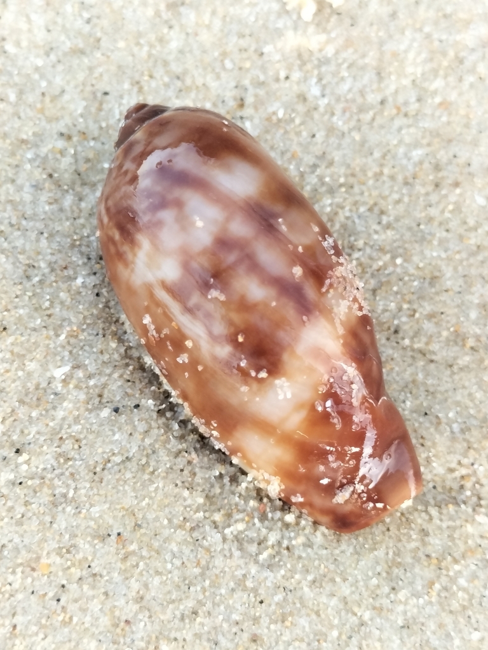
Q1. The point at (128, 266) and the seashell @ (254, 315): distance? Roughly is fine. Reply in plain English.
A1. approx 13 mm

Q2. Which of the point at (317, 50) or the seashell is the shorter distance from the camera? Reply in plain English.
A2. The seashell sits closer.

Q3. How far off is the point at (328, 160) from whoever took this picture? Roughly is fine. Reply in plain English.
A3. I'd estimate 93 mm.

Q4. I want to know how far the point at (128, 266) is from the camera. Roughly is fine. Reply in plain English.
A4. Close to 78 mm.

